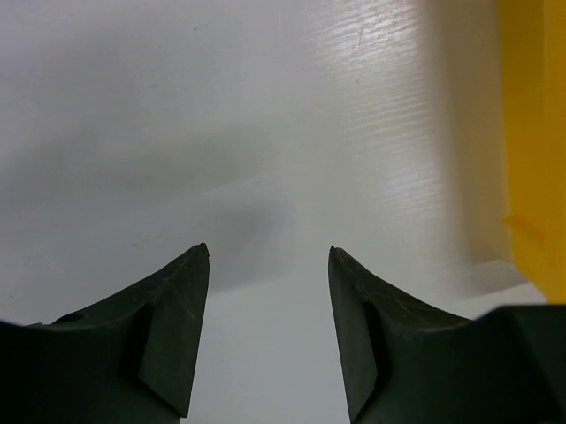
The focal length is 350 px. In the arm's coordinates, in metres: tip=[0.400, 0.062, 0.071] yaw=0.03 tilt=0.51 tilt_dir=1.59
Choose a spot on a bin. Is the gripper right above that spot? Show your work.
Bin: pixel (531, 141)
Going straight down, the gripper lands at: (273, 208)
Gap right in the image ≈ 0.121 m
Gap up in the image ≈ 0.043 m
Image right, in the arm's axes = (cos(yaw), sin(yaw)) = (cos(0.03), sin(0.03)) = (1.000, 0.030)
Image up, in the arm's axes = (-sin(yaw), cos(yaw)) = (-0.030, 1.000)
Move = gap right × image right + gap up × image up = 0.121 × (1.000, 0.030) + 0.043 × (-0.030, 1.000) = (0.120, 0.047) m
Target = tip + move = (0.400, 0.062) + (0.120, 0.047) = (0.520, 0.109) m
Distance to move = √(0.120² + 0.047²) = 0.129 m
Lined up (within 0.02 m)? 0.129 ≥ 0.02, so no
